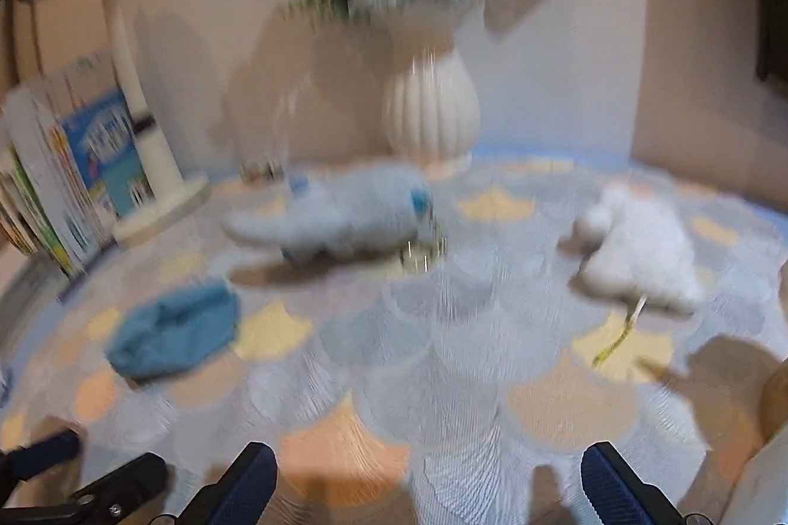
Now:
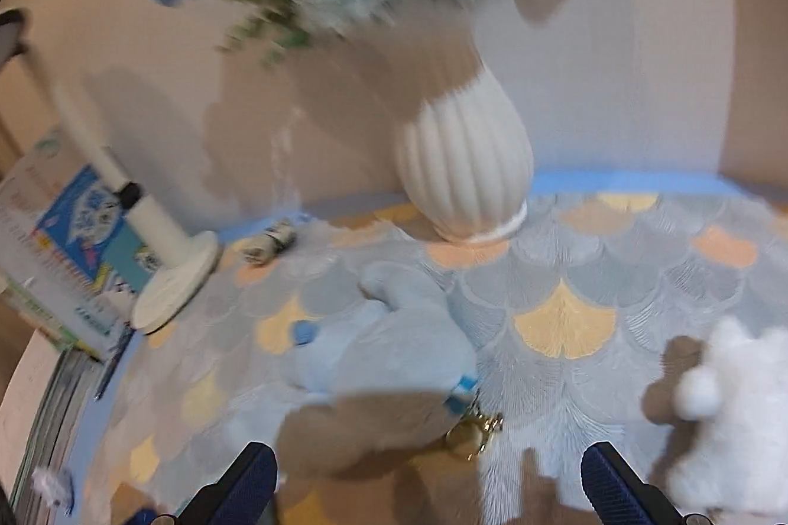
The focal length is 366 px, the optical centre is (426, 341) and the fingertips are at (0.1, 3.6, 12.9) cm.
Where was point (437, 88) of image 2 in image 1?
[423, 58]
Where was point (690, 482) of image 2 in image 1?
[596, 267]
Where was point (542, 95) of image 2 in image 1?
[493, 89]
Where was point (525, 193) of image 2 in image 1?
[472, 144]
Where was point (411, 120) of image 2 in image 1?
[401, 77]
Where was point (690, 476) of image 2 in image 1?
[595, 263]
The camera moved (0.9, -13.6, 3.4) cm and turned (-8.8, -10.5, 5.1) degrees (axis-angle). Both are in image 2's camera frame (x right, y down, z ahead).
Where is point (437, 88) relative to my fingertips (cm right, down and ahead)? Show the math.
Match in image 1: (423, 58)
Lens distortion: too large to triangulate
Depth by eye ≈ 16.9 cm
Right of the camera ≈ 0.6 cm
Down from the camera ≈ -14.1 cm
Offset = (right, down, depth) - fingertips = (0.6, -14.1, 16.9) - (0.1, 3.6, 12.9) = (0.5, -17.7, 4.0) cm
Between the fingers? no
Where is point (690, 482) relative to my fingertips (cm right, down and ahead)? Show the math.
Match in image 1: (596, 267)
Lens distortion: too large to triangulate
Depth by eye ≈ 11.7 cm
Right of the camera ≈ 11.2 cm
Down from the camera ≈ 6.0 cm
Offset = (right, down, depth) - fingertips = (11.2, 6.0, 11.7) - (0.1, 3.6, 12.9) = (11.1, 2.4, -1.2) cm
Between the fingers? no
